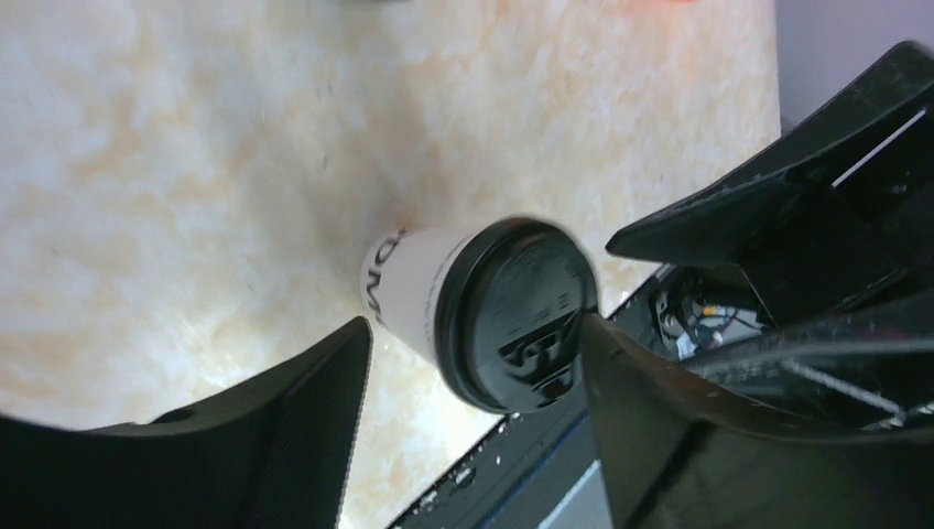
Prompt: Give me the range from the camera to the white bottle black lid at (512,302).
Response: 19.3 centimeters

